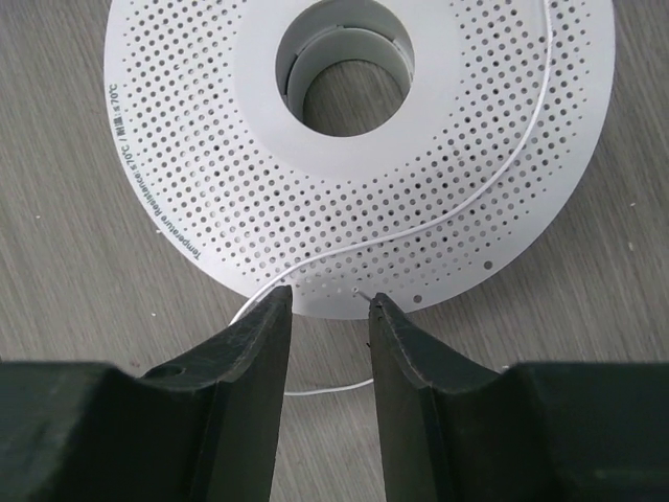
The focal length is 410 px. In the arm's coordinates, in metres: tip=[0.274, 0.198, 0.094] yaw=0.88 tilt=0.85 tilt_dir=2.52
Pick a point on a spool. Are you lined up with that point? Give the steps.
Spool: at (252, 192)
Spot straight below the gripper: (331, 295)
Error right in the picture ≈ -0.032 m
Error up in the picture ≈ 0.041 m
Picture right, in the arm's axes = (cos(yaw), sin(yaw)) = (cos(0.88), sin(0.88)) = (0.637, 0.771)
Picture up, in the arm's axes = (-sin(yaw), cos(yaw)) = (-0.771, 0.637)
Move = error right × picture right + error up × picture up = -0.032 × (0.637, 0.771) + 0.041 × (-0.771, 0.637) = (-0.052, 0.001) m
New position = tip + move = (0.274, 0.198) + (-0.052, 0.001) = (0.222, 0.199) m
Distance to move = √((-0.052)² + 0.001²) = 0.052 m
Lined up (within 0.02 m)? 0.052 ≥ 0.02, so no
